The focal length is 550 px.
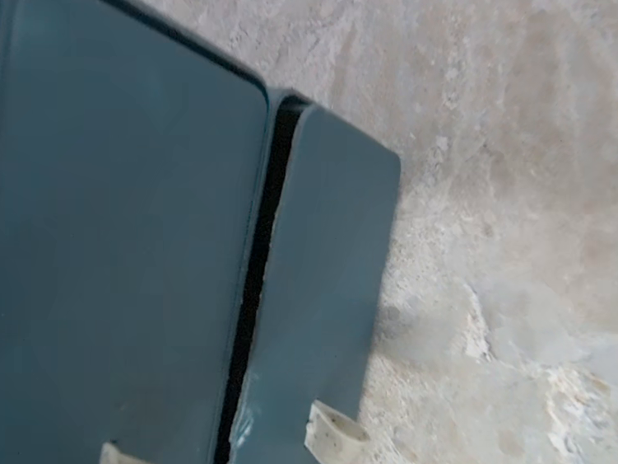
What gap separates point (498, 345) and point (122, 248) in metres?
0.133

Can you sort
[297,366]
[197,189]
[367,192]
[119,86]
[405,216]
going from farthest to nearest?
[405,216]
[367,192]
[297,366]
[197,189]
[119,86]

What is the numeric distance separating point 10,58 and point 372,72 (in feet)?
0.515

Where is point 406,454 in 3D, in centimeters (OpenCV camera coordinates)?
(3.7, 7.8, 20.7)

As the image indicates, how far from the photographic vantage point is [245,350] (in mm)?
155

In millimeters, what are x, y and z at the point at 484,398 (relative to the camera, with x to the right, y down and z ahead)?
(62, 55, 193)

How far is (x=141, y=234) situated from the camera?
0.406 ft

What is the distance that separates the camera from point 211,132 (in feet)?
0.448

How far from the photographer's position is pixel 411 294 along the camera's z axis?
0.693 feet

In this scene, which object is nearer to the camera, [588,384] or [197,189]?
[197,189]

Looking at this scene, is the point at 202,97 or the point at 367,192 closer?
the point at 202,97

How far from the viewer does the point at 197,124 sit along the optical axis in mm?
132

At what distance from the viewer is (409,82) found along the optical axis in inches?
8.65

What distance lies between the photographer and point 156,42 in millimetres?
120

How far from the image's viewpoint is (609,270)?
0.573 feet

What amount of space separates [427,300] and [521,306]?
34 millimetres

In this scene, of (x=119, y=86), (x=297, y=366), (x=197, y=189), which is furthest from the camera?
(x=297, y=366)

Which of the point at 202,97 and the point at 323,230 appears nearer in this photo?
the point at 202,97

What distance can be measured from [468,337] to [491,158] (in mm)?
61

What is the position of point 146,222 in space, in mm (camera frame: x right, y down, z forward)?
(-36, -2, 124)

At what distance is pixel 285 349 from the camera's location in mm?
166

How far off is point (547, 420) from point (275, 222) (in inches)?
4.38

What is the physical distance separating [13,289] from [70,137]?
1.10 inches
